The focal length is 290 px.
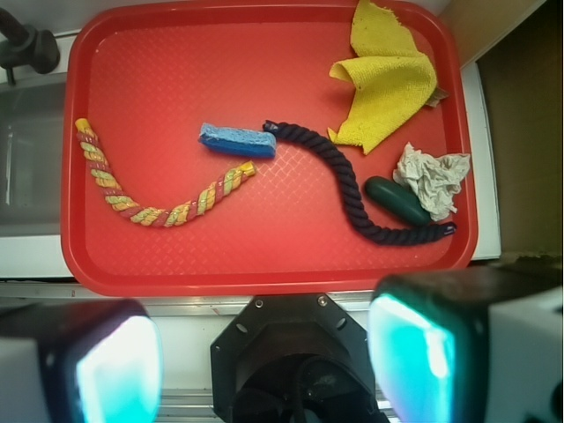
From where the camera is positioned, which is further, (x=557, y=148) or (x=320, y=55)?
(x=320, y=55)

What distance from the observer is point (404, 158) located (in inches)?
10.91

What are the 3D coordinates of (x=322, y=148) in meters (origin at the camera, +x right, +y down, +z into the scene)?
(0.053, -0.065, 0.282)

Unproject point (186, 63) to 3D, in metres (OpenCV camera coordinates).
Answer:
(-0.085, -0.158, 0.295)

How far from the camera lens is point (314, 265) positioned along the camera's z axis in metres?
0.28

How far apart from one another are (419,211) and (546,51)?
18.1 centimetres

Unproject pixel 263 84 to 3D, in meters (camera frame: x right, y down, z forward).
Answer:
(-0.005, -0.134, 0.294)

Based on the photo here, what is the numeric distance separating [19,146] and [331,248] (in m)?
0.35

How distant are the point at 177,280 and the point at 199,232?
5.0cm

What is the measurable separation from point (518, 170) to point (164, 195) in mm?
352

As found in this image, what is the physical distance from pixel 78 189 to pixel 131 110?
0.313 feet

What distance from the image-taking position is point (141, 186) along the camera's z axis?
0.28 metres

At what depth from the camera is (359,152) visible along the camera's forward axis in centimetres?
29.1

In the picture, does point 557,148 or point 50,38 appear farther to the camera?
point 50,38

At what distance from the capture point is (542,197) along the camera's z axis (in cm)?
24.5

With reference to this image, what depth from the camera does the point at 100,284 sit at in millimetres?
268

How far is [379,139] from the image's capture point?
0.938 feet

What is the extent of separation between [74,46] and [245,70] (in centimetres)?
18.2

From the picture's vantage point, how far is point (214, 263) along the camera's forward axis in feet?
0.92

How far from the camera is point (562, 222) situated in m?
0.23
